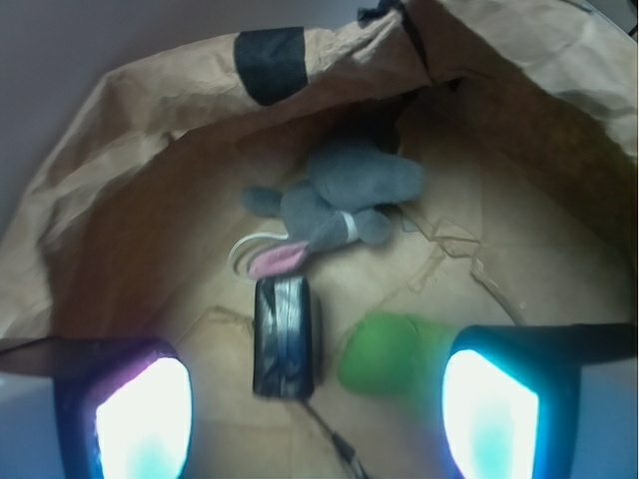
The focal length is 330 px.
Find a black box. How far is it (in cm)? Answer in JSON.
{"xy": [285, 337], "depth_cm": 12.7}
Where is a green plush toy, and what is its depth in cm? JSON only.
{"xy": [394, 353], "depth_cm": 13.1}
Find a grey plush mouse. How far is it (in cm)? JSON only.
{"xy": [339, 200], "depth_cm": 13.7}
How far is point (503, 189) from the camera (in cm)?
15.7
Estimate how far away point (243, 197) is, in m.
0.17
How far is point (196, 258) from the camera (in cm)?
17.5
